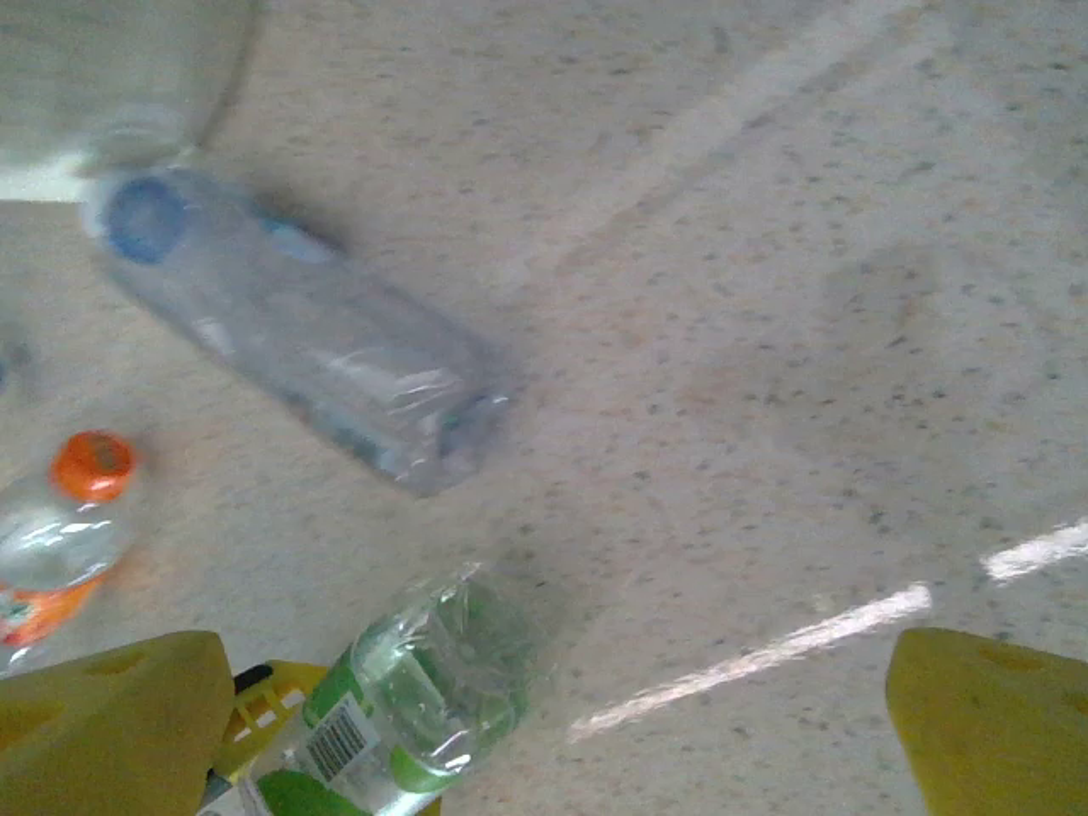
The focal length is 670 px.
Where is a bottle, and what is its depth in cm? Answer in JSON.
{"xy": [371, 369], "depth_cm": 19.7}
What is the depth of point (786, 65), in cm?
18.1
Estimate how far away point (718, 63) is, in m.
0.19
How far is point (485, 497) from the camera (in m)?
0.25
